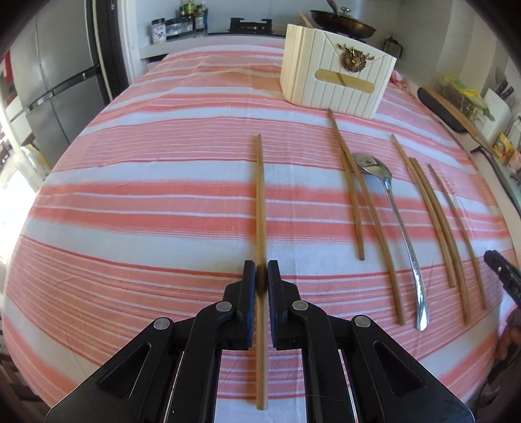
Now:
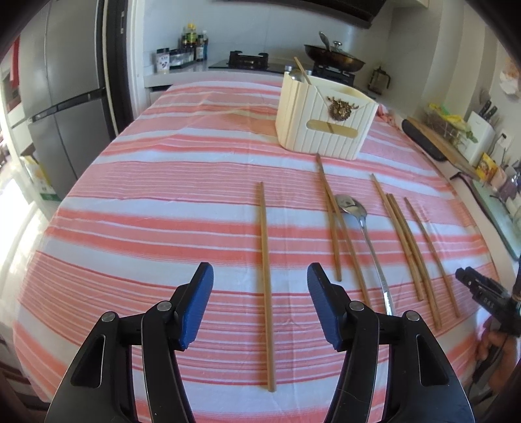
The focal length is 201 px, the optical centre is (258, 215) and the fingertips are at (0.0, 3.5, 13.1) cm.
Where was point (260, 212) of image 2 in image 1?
[256, 168]
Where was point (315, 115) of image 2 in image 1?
[324, 64]
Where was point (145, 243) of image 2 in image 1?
[118, 213]
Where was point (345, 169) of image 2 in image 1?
[362, 127]
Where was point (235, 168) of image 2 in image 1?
[231, 122]
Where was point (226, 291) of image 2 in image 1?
[209, 272]
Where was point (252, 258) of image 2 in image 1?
[245, 227]
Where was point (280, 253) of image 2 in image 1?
[285, 221]
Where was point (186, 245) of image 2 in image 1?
[164, 212]
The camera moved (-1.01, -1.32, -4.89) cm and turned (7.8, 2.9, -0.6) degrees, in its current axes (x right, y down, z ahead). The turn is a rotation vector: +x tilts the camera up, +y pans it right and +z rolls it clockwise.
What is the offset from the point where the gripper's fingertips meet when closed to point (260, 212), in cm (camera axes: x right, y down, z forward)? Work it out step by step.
Same point in image 1: (256, 168)
Lens distortion: small
Without the rotation = (256, 168) rotated by (-7.8, -2.9, 0.6) degrees = (246, 196)
Shift in y = 196 - 212 = -16 px
Pixels from centre = 196 - 215 = -19 px
Depth = (focal length * move down - pixels from centre * move ahead) / shift = (201 * (-1.32) - (-19) * (-4.89)) / (-16) = (-265.32 - 92.91) / (-16) = -358.23 / (-16) = 22.4 cm
Right of the camera = (x - centre x) * depth / focal length = (260 - 258) * 22.4 / 201 = 0.2 cm
Down from the camera = (y - centre y) * depth / focal length = (212 - 215) * 22.4 / 201 = -0.3 cm
Offset = (right, down, depth) - fingertips = (0.2, -0.3, 22.4) - (0.0, 3.5, 13.1) = (0.2, -3.8, 9.3) cm
Between the fingers? no
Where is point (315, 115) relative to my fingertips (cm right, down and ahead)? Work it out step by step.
Same point in image 1: (324, 64)
Lens distortion: too large to triangulate
Depth ~ 28.1 cm
Right of the camera ~ 8.9 cm
Down from the camera ~ -15.7 cm
Offset = (right, down, depth) - fingertips = (8.9, -15.7, 28.1) - (0.0, 3.5, 13.1) = (8.9, -19.2, 15.0) cm
Between the fingers? no
